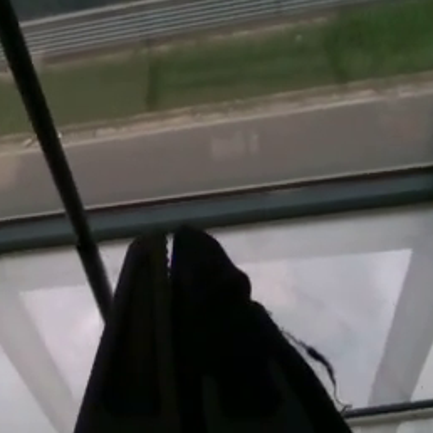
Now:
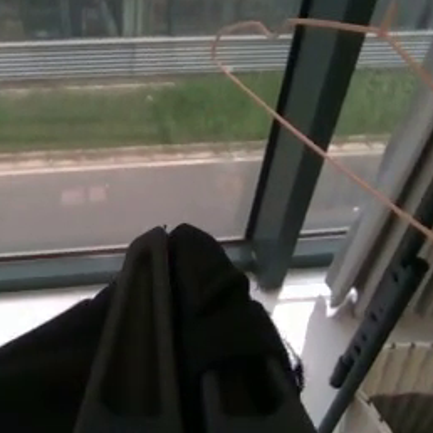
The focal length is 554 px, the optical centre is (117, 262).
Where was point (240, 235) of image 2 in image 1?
out of view
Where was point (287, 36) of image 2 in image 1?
out of view
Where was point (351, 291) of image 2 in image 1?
out of view
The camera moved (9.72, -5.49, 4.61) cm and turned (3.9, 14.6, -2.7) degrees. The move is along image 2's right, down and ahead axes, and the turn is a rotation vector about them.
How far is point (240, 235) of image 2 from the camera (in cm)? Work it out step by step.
Same point in image 1: out of view, so can't triangulate
Depth: about 175.7 cm
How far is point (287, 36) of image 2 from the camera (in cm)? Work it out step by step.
Same point in image 1: out of view, so can't triangulate
Depth: about 132.5 cm
